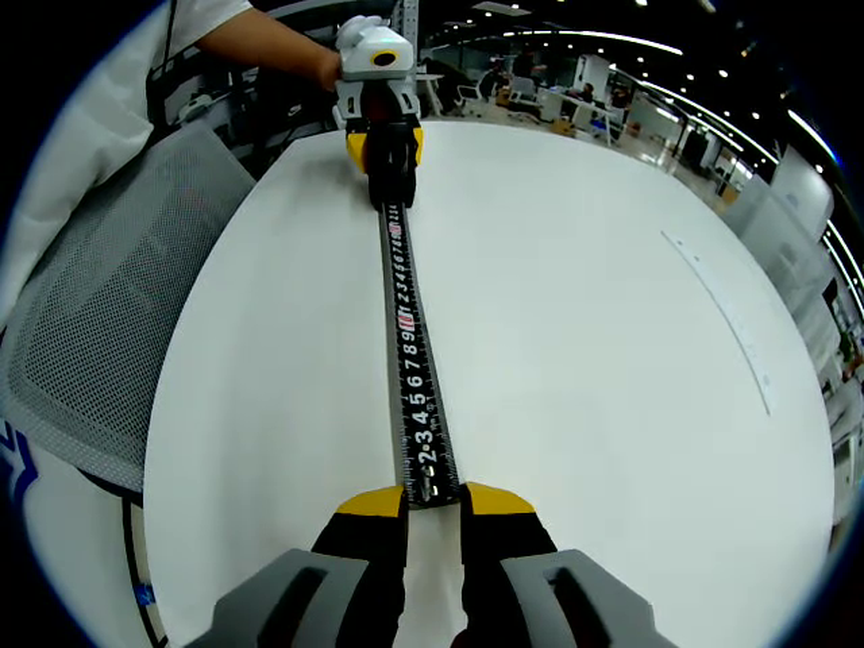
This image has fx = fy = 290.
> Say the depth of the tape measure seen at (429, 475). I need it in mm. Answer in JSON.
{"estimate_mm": 112}
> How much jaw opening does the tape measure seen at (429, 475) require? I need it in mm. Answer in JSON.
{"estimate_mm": 24}
